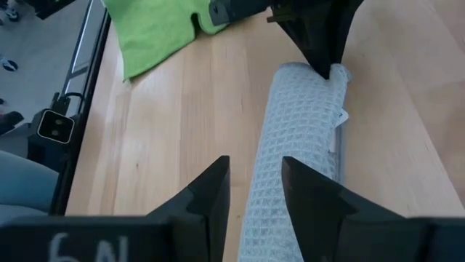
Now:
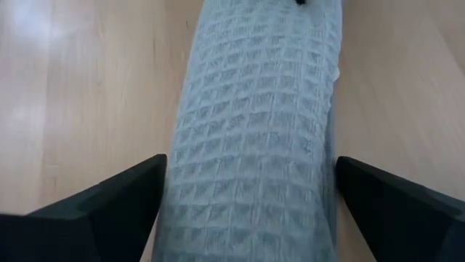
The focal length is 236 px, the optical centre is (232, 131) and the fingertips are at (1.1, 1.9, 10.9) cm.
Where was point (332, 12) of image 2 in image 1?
[339, 87]
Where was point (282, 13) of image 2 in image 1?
[313, 88]
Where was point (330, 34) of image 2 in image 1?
[336, 99]
